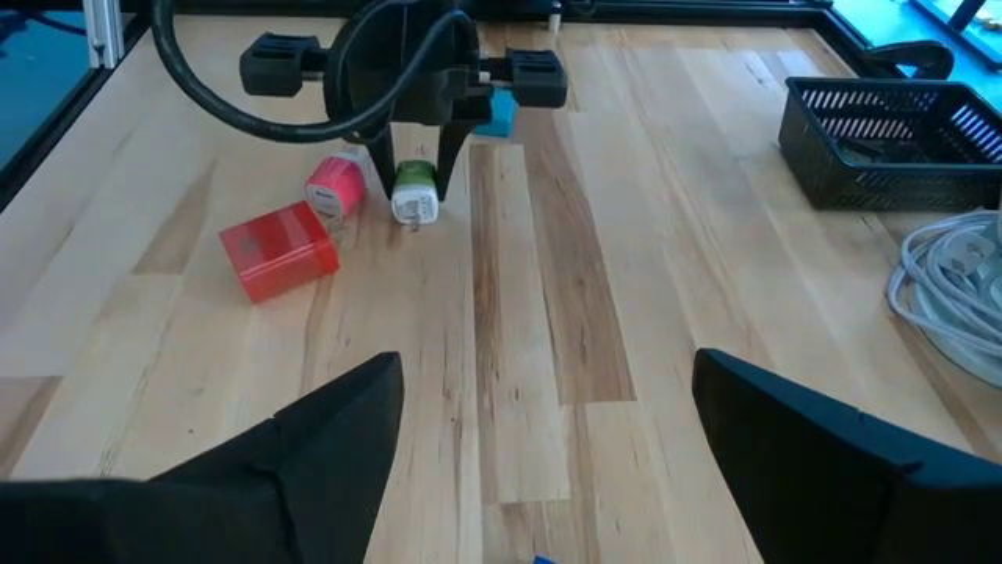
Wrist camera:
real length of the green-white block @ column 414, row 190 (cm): 4.5
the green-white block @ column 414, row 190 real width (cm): 3.0
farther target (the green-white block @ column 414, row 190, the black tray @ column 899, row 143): black tray
